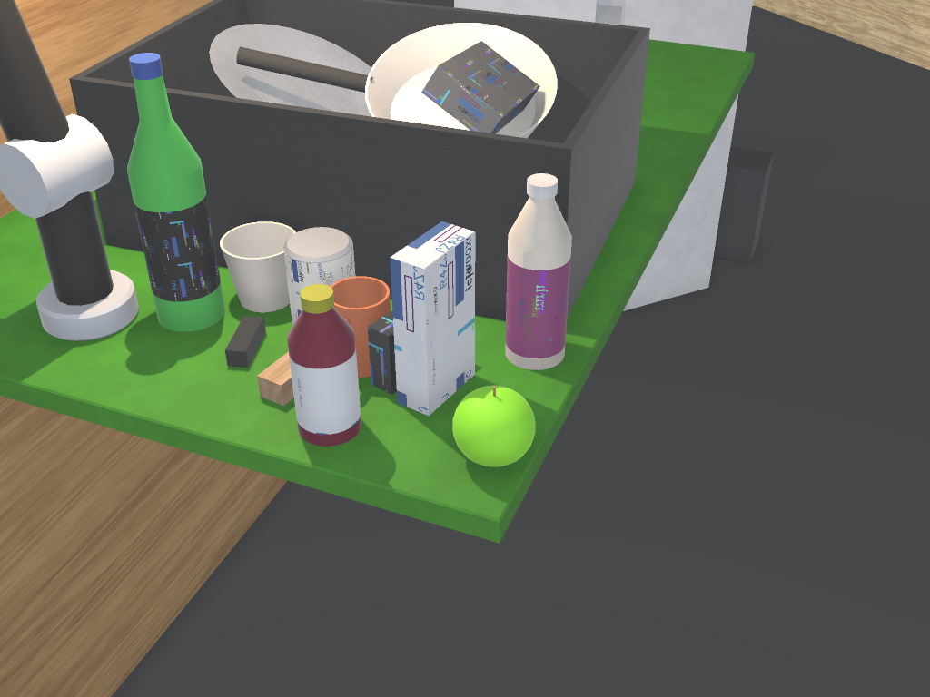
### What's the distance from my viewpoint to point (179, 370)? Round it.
around 111 centimeters

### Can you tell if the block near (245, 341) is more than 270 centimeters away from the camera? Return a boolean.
false

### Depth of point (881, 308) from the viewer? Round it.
around 295 centimeters

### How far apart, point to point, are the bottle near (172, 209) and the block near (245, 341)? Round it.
around 16 centimeters

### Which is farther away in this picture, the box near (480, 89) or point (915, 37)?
point (915, 37)

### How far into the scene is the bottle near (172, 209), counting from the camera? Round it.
around 108 centimeters

